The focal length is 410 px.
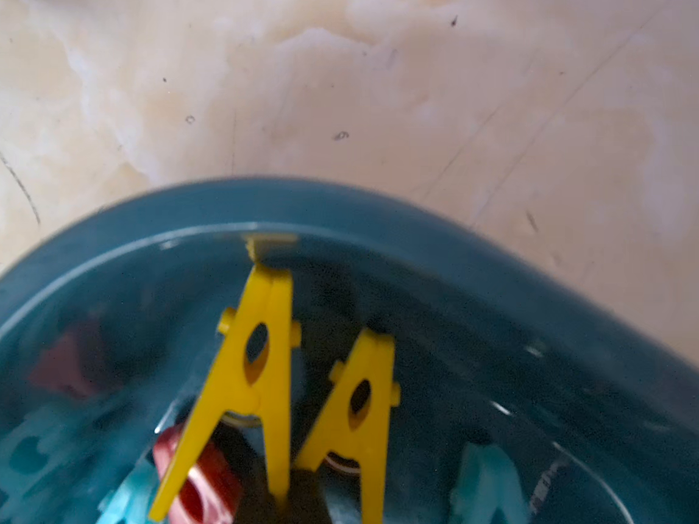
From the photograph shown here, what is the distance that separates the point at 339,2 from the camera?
111 mm

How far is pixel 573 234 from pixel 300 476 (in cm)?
8.7

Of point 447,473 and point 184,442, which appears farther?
point 447,473

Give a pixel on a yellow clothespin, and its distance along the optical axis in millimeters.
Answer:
(258, 380), 82 millimeters

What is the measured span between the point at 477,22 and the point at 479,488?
0.107 meters

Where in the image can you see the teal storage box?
(511, 267)

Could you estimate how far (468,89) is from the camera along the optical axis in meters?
0.113

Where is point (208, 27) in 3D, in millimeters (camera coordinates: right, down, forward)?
(-39, -60, 109)

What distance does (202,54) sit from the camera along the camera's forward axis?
0.356ft

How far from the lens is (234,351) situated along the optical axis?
0.081 meters

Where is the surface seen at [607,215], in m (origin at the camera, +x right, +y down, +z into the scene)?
(0.062, -0.010, 0.116)

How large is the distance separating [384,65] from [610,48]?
0.177ft

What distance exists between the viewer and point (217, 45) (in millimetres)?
109

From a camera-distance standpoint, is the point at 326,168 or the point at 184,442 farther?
the point at 326,168

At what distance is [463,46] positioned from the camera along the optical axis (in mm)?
113

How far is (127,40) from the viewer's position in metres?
0.106

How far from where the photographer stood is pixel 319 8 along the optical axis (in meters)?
0.111
